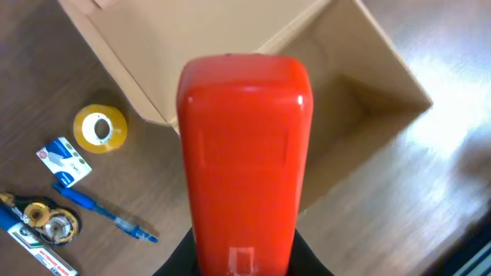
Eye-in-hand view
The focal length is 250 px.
Prompt: Depth to the yellow tape roll at 96,112, please. (in centimetres) Round it.
Response: 28 cm

Prompt: So how far away from us is the blue pen at 130,228 in this picture? (in centimetres) Round it.
Response: 31 cm

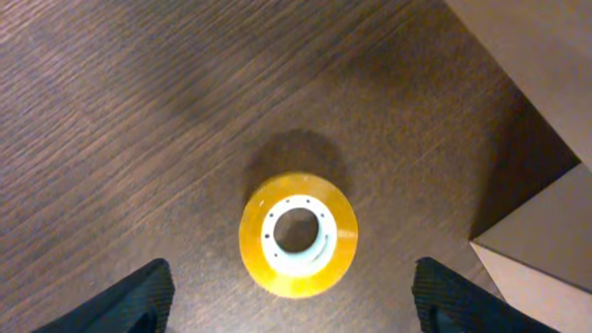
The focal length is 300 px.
Prompt: Depth to the tape roll at 299,274, please. (in centimetres) Round it.
Response: 14 cm

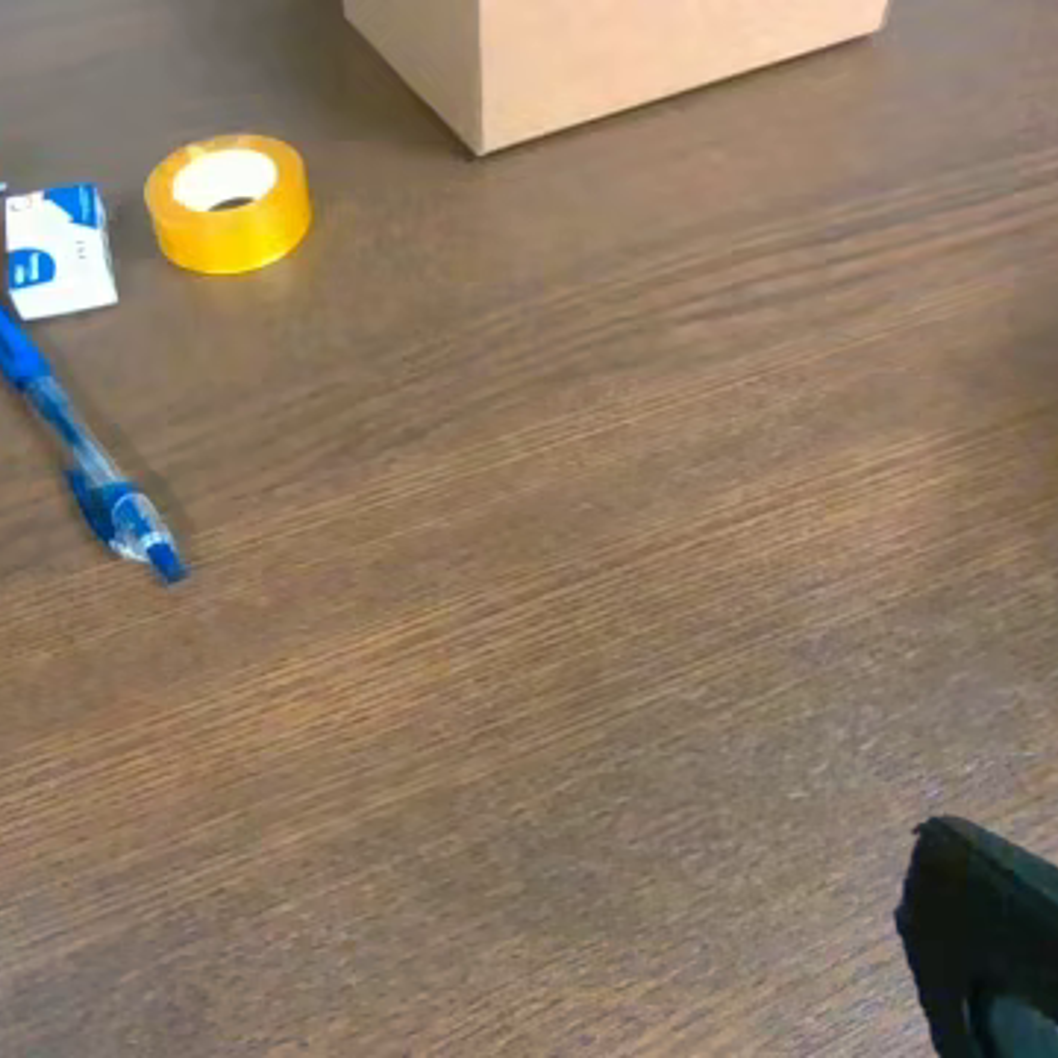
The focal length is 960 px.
Prompt: Depth to the yellow tape roll at 230,204, please. (in centimetres) Round it.
Response: 32 cm

